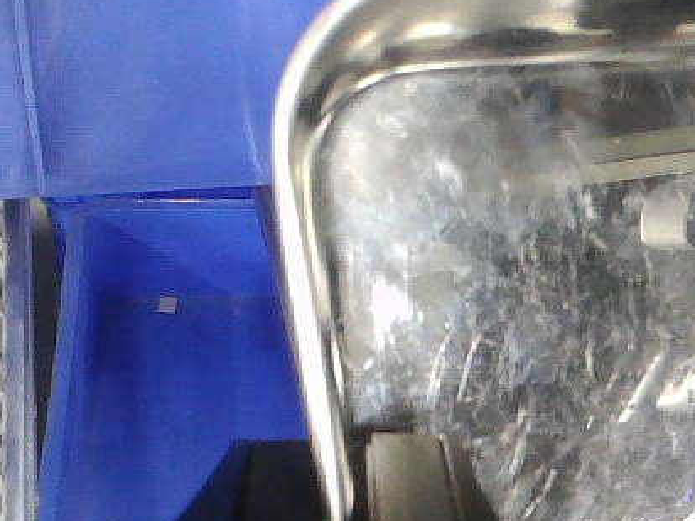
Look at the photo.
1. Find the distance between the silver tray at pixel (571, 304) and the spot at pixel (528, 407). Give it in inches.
0.8 inches
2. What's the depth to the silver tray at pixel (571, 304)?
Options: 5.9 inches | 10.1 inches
5.9 inches
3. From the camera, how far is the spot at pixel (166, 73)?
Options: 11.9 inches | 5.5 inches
11.9 inches
